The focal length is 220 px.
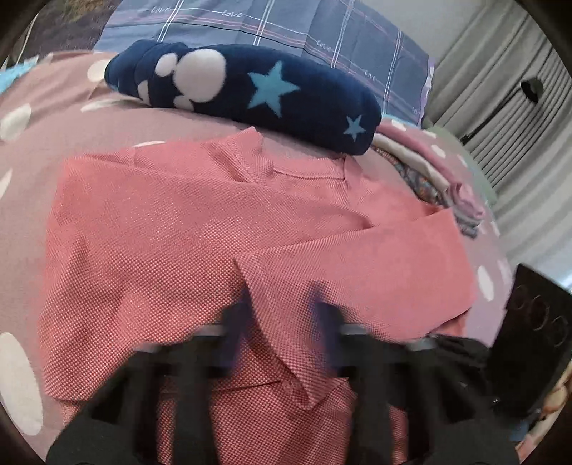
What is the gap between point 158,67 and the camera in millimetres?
158

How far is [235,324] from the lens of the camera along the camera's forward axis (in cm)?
9.3

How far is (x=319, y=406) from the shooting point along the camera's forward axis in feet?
0.31

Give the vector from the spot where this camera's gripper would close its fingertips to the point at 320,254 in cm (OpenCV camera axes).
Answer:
(2.4, -2.0, 1.4)

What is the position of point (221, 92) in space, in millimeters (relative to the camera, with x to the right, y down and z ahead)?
(-65, -143, 185)

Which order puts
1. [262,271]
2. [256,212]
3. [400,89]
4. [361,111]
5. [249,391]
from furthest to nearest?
[400,89], [361,111], [256,212], [262,271], [249,391]

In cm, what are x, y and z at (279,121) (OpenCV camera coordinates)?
(-0.6, -11.6, 20.8)

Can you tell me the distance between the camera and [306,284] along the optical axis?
0.426 feet

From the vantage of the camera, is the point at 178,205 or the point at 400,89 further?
the point at 400,89

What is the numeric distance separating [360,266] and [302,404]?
0.10 m

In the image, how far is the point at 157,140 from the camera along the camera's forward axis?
6.03 inches

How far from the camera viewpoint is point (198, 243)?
0.12 meters

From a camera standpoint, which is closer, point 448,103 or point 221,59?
point 221,59

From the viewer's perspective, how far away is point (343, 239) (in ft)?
0.52

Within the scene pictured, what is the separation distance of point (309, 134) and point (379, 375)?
0.722 feet

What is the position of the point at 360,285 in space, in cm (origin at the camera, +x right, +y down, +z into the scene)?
(5.3, 3.7, 14.4)

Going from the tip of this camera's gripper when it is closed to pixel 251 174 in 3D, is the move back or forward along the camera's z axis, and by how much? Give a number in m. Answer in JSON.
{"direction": "forward", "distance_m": 0.038}

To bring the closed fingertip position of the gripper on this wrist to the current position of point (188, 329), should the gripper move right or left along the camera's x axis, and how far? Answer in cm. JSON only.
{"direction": "left", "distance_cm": 4.9}

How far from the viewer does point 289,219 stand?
162 mm

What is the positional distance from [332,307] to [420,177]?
281 mm

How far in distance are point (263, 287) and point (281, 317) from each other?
2.0cm

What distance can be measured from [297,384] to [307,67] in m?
0.27

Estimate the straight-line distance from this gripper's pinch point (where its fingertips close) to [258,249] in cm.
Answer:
3.1

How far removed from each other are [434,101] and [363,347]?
1.63 m

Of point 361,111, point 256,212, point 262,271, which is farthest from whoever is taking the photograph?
point 361,111

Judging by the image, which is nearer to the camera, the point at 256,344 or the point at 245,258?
the point at 256,344

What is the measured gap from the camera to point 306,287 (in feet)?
0.42
